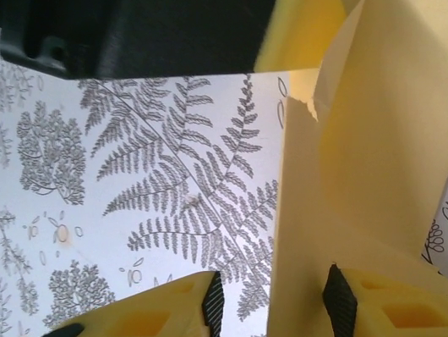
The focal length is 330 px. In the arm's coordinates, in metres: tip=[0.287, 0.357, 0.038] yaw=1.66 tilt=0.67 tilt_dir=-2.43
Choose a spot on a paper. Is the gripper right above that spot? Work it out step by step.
Paper: at (365, 171)
Spot straight below the gripper: (278, 283)
Offset right in the image ~ 0.022 m
Offset up in the image ~ 0.032 m
Image right, in the arm's axes = (cos(yaw), sin(yaw)) = (cos(1.66), sin(1.66)) = (-0.089, 0.996)
Image up, in the arm's axes = (-sin(yaw), cos(yaw)) = (-0.996, -0.089)
Move = offset right * image right + offset up * image up = 0.022 * (-0.089, 0.996) + 0.032 * (-0.996, -0.089) = (-0.034, 0.019) m
New position = tip + move = (0.287, 0.357) + (-0.034, 0.019) = (0.253, 0.376) m
Distance to move = sqrt((-0.034)**2 + 0.019**2) = 0.039 m
Lined up (within 0.02 m)? 0.039 >= 0.02, so no
